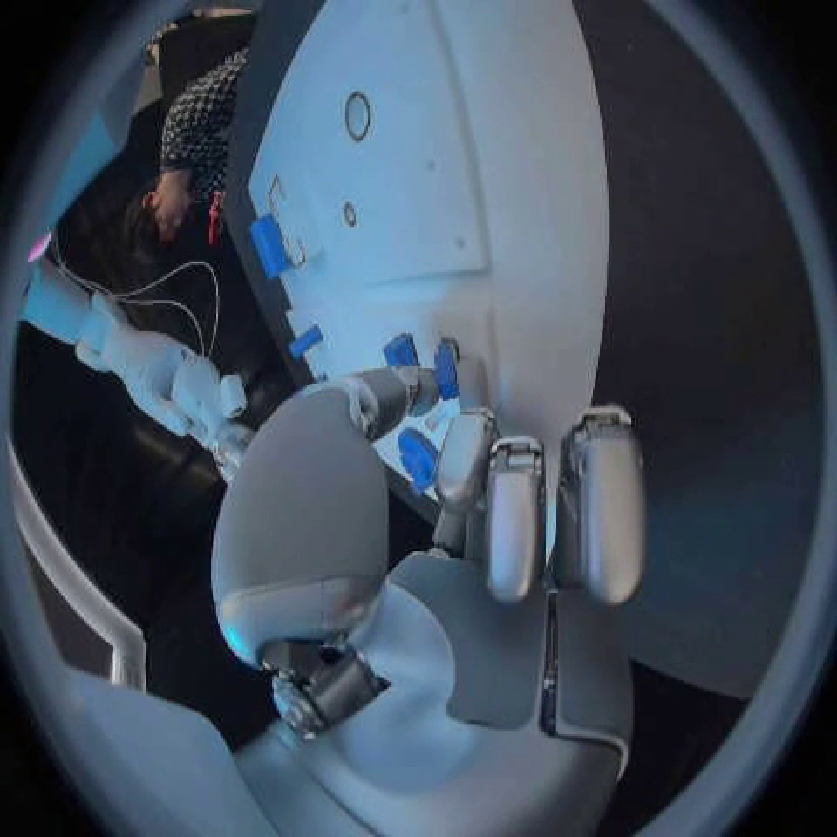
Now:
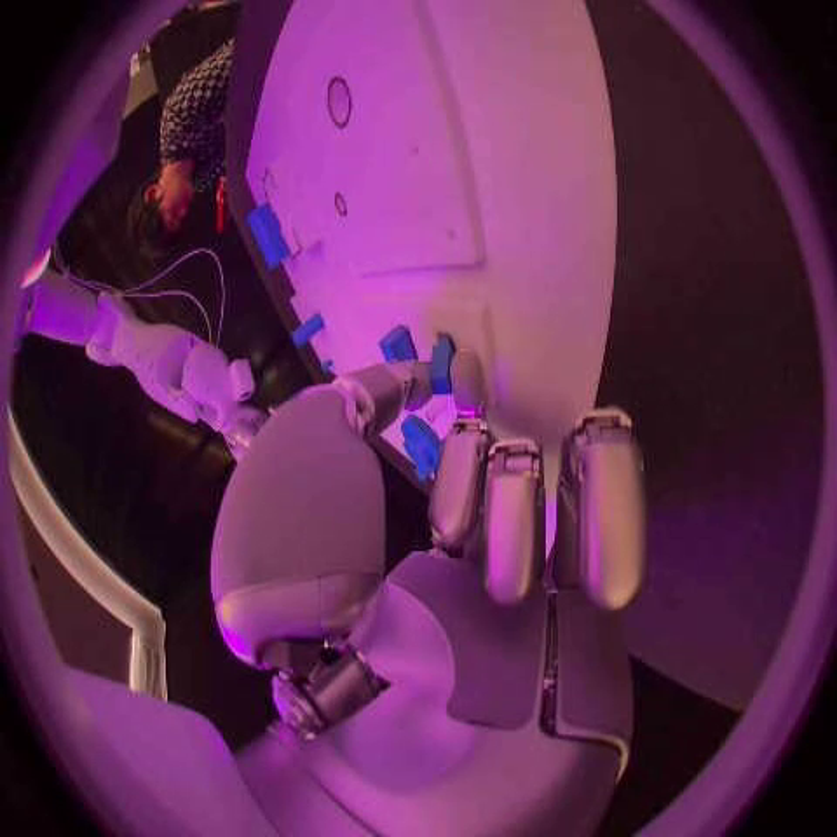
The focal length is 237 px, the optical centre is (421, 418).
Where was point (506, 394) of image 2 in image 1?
[507, 398]
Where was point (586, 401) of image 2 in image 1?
[584, 403]
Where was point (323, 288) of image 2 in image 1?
[323, 300]
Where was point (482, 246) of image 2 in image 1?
[488, 255]
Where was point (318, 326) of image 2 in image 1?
[315, 339]
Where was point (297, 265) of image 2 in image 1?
[298, 276]
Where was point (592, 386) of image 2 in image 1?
[588, 389]
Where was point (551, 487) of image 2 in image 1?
[552, 488]
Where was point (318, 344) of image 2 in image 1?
[313, 358]
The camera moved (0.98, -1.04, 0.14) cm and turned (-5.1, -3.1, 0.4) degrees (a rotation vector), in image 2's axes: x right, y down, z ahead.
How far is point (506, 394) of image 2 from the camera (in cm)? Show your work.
Match in image 1: (507, 398)
Lens distortion: small
With the camera's turn undone = (507, 398) rotated by (5.1, 3.1, -0.4) degrees = (523, 375)
Disparity in y = 375 - 394 = -19 px
Pixels from centre = 375 - 418 = -43 px
Depth = (focal length * move down - pixels from centre * move ahead) / disparity = (237 * (-1.04) - (-43) * 0.14) / (-19) = (-246.48 - (-6.02)) / (-19) = -240.46 / (-19) = 12.7 cm
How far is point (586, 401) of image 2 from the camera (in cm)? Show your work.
Match in image 1: (584, 403)
Lens distortion: too large to triangulate
Depth: about 9.0 cm
